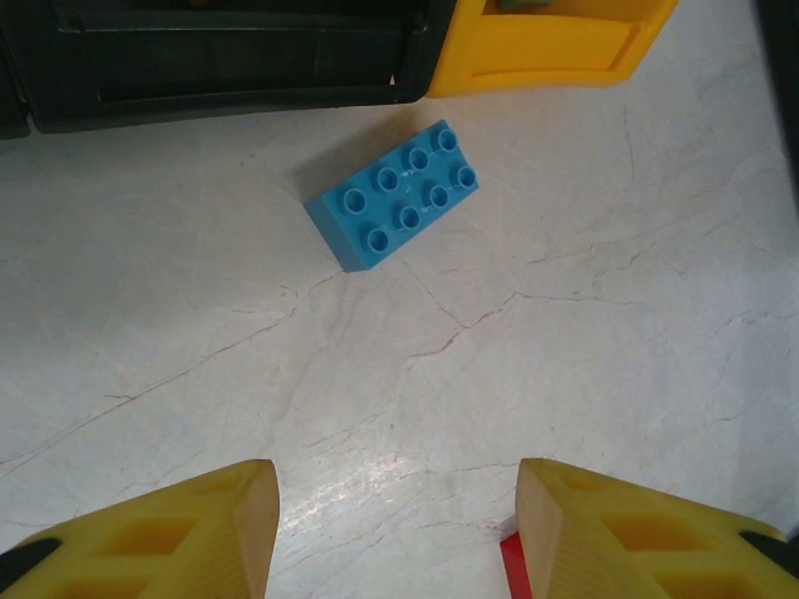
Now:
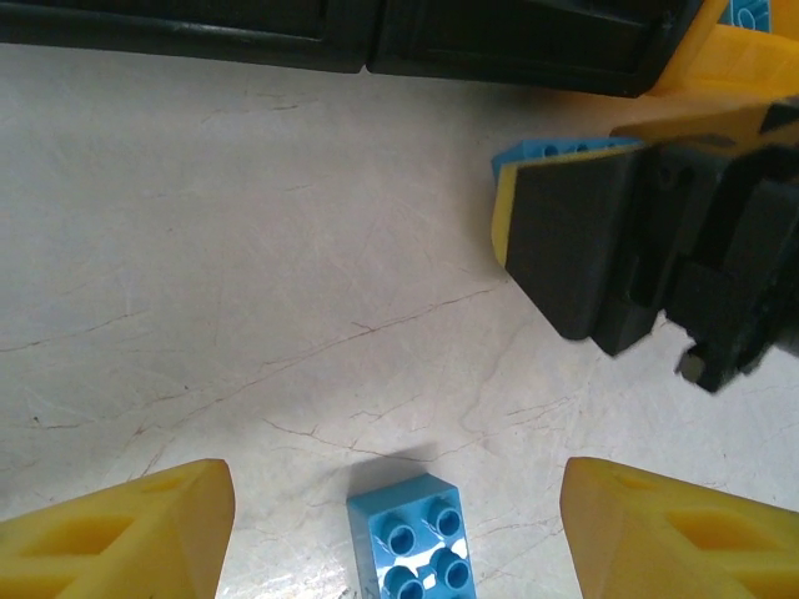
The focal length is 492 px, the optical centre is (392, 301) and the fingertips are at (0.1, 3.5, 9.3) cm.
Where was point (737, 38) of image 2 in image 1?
[516, 26]
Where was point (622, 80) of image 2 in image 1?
[387, 91]
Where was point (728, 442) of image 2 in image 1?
[555, 416]
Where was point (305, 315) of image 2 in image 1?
[43, 400]
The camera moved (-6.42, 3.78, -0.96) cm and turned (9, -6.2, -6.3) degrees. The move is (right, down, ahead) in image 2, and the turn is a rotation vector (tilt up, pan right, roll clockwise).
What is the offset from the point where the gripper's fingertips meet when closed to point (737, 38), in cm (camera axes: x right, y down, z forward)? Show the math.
In image 1: (516, 26)
Lens distortion: small
Without the rotation = (516, 26) rotated by (-9, 6.2, 6.3) degrees = (588, 129)
Parallax in x = 588 − 737 = -149 px
Pixels from centre = 588 − 392 = 196 px
Depth = (focal length × move right − pixels from centre × move ahead) ÷ parallax = (492 × (-6.42) − 196 × (-0.96)) ÷ (-149) = (-3158.64 − (-188.16)) ÷ (-149) = -2970.48 ÷ (-149) = 19.9 cm
Right of the camera ≈ 14.1 cm
Down from the camera ≈ -10.8 cm
Offset = (right, down, depth) − fingertips = (14.1, -10.8, 19.9) − (0.1, 3.5, 9.3) = (14.0, -14.3, 10.6) cm
Would closing now pinch that exact spot? no
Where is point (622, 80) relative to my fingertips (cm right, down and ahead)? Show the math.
In image 1: (387, 91)
Lens distortion: small
Without the rotation = (387, 91) rotated by (-9, 6.2, 6.3) degrees = (457, 180)
Parallax in x = 457 − 622 = -165 px
Pixels from centre = 457 − 392 = 65 px
Depth = (focal length × move right − pixels from centre × move ahead) ÷ parallax = (492 × (-6.42) − 65 × (-0.96)) ÷ (-165) = (-3158.64 − (-62.4)) ÷ (-165) = -3096.24 ÷ (-165) = 18.8 cm
Right of the camera = (x − centre x) × depth ÷ focal length = (622 − 392) × 18.8 ÷ 492 = 8.8 cm
Down from the camera = (y − centre y) × depth ÷ focal length = (80 − 301) × 18.8 ÷ 492 = -8.4 cm
Offset = (right, down, depth) − fingertips = (8.8, -8.4, 18.8) − (0.1, 3.5, 9.3) = (8.7, -11.9, 9.5) cm
Would closing now pinch that exact spot? no
